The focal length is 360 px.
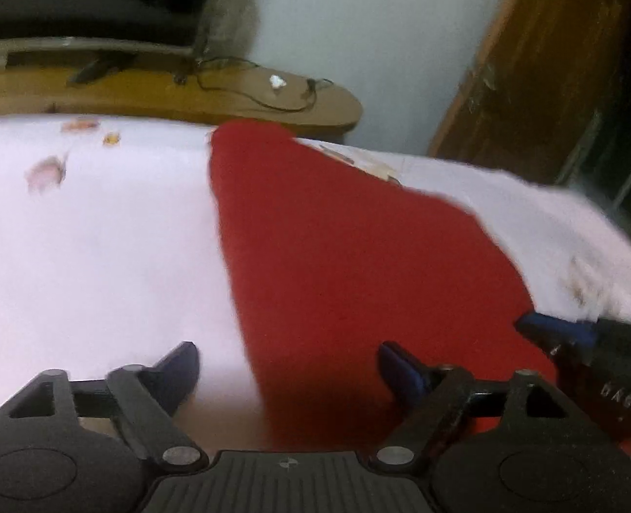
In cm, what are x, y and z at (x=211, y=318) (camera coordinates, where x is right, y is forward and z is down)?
(-4.7, 16.0, 2.8)

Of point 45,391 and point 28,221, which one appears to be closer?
point 45,391

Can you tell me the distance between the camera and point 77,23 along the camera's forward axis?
1.532ft

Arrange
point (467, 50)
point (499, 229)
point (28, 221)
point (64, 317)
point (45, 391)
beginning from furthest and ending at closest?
point (467, 50)
point (499, 229)
point (28, 221)
point (64, 317)
point (45, 391)

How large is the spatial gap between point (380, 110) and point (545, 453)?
1.27 meters

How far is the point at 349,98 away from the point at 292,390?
95.6cm

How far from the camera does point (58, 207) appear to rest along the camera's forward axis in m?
0.17

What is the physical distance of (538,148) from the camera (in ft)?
4.68

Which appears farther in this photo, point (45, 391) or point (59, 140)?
point (59, 140)

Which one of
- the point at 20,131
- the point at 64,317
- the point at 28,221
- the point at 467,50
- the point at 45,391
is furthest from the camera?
the point at 467,50

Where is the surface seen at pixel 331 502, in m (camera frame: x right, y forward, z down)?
(0.003, 0.049, 0.039)

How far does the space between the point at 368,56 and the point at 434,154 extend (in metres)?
0.44

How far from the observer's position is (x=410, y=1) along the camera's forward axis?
917 millimetres

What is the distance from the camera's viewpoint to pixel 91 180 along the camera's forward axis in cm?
19.7

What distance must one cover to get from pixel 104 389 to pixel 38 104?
1.861 ft

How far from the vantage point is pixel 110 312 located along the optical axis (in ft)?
0.46

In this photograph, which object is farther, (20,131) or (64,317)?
(20,131)

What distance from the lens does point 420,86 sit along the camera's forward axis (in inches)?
45.93

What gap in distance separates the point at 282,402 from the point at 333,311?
0.05m

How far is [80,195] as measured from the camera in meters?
0.18

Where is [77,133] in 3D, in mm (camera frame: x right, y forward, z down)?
(-183, 230, -97)

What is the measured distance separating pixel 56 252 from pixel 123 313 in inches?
2.03

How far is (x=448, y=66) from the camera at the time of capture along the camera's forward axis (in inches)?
44.71
